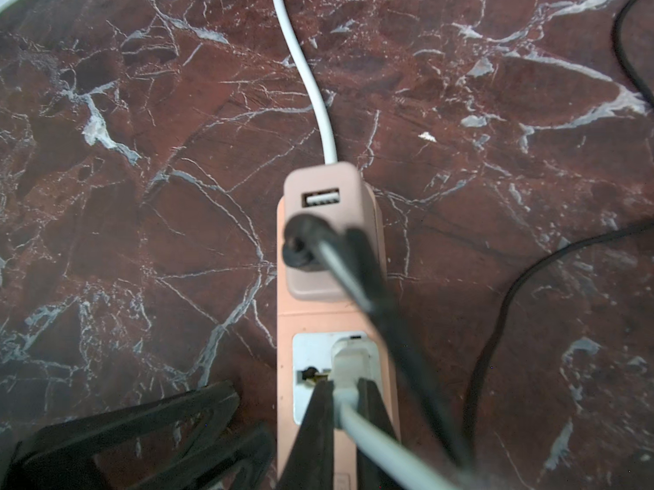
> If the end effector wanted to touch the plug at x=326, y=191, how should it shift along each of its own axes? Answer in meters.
left by 0.008 / up by 0.048 / forward by 0.048
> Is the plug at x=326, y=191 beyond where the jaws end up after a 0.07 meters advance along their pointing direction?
No.
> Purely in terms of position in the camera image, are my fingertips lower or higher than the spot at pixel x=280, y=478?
Higher.
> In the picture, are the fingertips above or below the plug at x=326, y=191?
Below.
